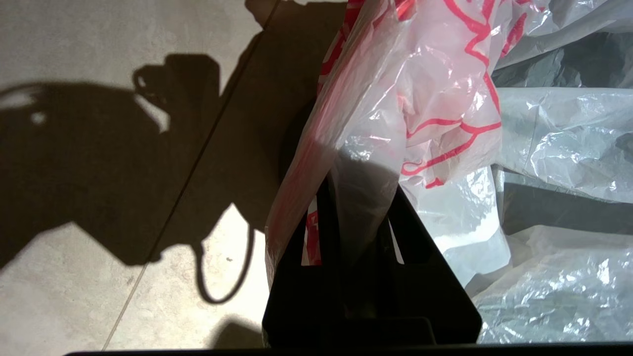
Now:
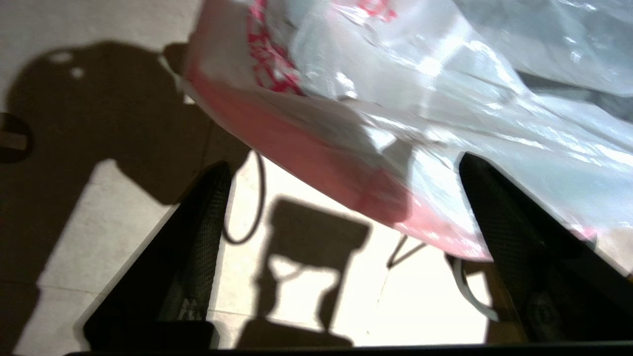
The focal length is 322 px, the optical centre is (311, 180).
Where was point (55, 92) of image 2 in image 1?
out of view
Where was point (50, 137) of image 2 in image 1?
out of view
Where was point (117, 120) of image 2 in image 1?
[43, 204]
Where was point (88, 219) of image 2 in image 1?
out of view
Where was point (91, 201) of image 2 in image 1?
out of view
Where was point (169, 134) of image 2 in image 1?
[108, 230]
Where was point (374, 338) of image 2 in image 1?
out of view
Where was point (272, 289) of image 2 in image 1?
out of view
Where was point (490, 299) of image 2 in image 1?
out of view
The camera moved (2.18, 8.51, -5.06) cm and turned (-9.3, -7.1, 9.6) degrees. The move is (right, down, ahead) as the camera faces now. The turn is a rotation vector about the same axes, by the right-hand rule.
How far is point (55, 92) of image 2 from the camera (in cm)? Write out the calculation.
Match in image 1: out of view, so can't triangulate
Estimated depth ≈ 38.6 cm
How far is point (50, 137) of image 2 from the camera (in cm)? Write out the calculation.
Match in image 1: out of view, so can't triangulate
Estimated depth ≈ 39.3 cm
